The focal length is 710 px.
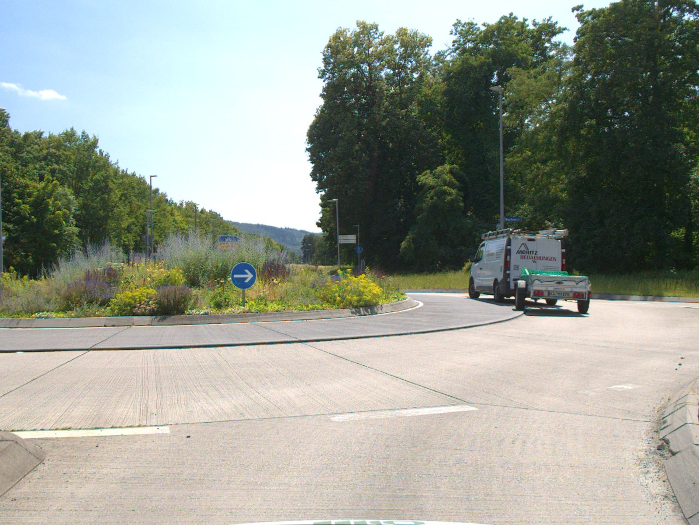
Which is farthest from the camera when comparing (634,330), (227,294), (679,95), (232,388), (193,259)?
(679,95)

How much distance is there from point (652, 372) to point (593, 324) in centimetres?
627

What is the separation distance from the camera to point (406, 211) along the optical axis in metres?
63.2

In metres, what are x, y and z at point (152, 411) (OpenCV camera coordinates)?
(-1.97, 1.42, 7.01)

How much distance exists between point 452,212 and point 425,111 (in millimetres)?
10920

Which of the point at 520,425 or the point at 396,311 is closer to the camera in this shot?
the point at 520,425

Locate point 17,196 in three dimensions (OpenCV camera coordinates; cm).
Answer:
(-2872, -542, 6022)

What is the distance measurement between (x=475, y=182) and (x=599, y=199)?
22.9 metres

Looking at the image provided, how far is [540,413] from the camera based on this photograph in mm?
6867

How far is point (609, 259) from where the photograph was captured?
40.0m

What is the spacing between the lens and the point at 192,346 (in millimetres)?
11394

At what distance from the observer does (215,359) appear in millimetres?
10262

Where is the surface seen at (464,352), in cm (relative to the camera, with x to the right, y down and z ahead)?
(177, 132, 1091)

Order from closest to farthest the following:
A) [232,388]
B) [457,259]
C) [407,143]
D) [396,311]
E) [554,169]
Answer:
[232,388], [396,311], [554,169], [457,259], [407,143]

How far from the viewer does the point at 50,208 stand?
60.1 meters

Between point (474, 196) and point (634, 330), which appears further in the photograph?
point (474, 196)

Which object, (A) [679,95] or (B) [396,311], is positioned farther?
(A) [679,95]

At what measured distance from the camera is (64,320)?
14259 millimetres

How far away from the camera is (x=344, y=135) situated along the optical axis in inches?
2515

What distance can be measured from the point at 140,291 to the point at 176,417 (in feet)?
28.8

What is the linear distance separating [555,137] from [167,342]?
3368 centimetres

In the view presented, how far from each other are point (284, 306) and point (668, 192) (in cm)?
2931

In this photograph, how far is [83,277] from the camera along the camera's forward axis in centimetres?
1759
